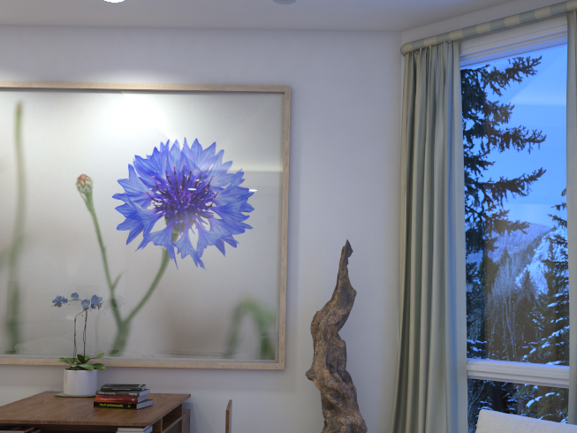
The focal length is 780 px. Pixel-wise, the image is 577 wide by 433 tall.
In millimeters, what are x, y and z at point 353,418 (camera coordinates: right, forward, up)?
(310, 3665, -958)

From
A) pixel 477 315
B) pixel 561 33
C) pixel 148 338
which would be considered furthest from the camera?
pixel 148 338

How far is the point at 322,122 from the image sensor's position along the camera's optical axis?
13.4 feet

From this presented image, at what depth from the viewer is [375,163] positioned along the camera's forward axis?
4060 mm

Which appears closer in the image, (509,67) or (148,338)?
(509,67)

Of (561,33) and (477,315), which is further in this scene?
(477,315)

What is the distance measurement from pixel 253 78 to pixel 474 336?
1.74m

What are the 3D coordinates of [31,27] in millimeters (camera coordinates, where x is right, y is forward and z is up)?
(-1348, 4228, 989)

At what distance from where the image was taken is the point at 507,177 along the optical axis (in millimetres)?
3668

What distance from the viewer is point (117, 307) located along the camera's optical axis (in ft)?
13.3

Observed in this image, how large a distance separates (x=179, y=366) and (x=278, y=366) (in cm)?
50

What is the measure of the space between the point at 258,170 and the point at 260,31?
0.74m

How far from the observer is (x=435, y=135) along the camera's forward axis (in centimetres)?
380

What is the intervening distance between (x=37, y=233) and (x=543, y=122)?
258 cm

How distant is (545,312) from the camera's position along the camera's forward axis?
3.46m

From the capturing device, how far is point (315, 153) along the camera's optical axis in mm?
4082

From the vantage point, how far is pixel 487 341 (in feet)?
12.0

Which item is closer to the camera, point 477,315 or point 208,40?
point 477,315

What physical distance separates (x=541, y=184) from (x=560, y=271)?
0.41 meters

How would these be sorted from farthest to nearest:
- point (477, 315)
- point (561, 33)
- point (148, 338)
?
1. point (148, 338)
2. point (477, 315)
3. point (561, 33)

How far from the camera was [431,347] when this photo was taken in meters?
3.69

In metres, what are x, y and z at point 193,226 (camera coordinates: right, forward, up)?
(-0.49, 4.06, -0.05)

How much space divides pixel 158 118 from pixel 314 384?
1.59 metres
